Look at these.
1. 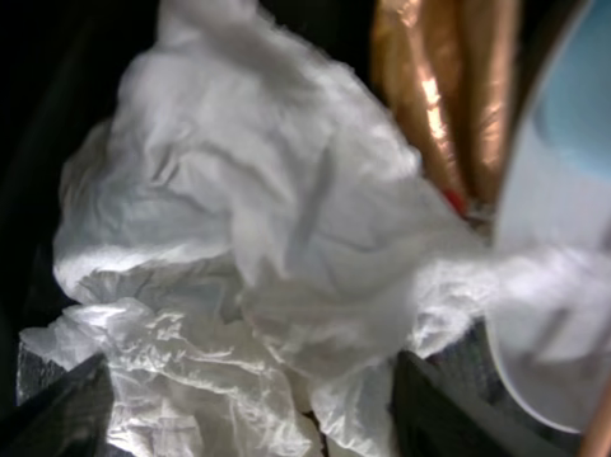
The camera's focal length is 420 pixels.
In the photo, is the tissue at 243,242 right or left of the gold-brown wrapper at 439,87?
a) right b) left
b
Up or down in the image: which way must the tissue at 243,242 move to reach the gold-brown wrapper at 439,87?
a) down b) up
b
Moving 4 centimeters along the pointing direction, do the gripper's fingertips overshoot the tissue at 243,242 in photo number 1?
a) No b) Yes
b
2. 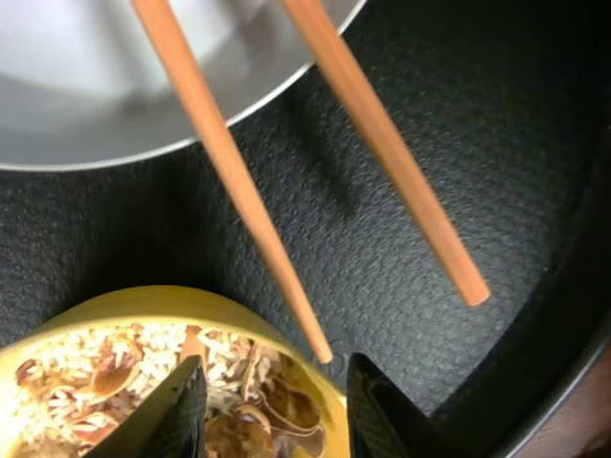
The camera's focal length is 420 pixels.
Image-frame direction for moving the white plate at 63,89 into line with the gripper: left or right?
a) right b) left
a
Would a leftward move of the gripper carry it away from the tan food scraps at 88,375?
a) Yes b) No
b
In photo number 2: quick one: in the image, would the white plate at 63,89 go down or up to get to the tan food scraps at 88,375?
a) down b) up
a
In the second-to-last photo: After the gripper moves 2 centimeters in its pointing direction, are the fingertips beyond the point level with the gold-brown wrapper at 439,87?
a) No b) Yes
a
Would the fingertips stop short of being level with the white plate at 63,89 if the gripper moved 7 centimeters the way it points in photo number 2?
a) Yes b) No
b
